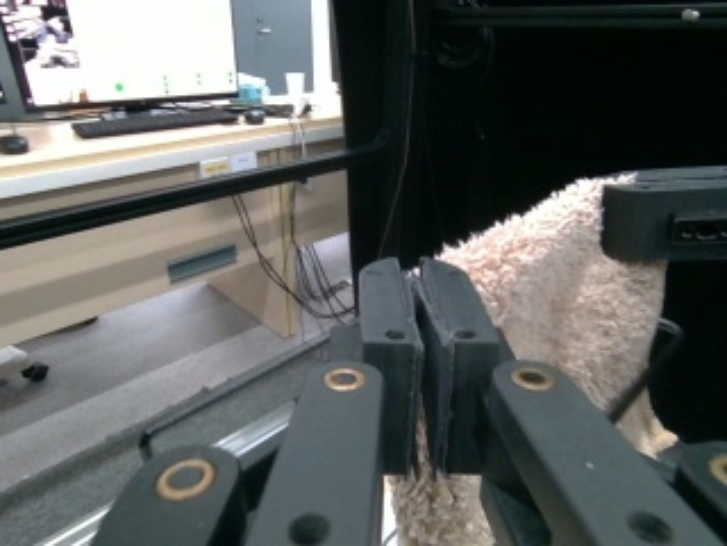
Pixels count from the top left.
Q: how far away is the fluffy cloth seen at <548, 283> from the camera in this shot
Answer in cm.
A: About 16.3 cm
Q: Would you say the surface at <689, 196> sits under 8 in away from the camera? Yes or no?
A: Yes
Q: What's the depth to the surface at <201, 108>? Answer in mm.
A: About 1547 mm
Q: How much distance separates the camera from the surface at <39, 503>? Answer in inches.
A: About 44.4 in
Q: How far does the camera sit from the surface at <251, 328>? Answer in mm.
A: About 1797 mm
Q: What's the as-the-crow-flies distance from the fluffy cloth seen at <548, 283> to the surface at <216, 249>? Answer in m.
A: About 1.377 m
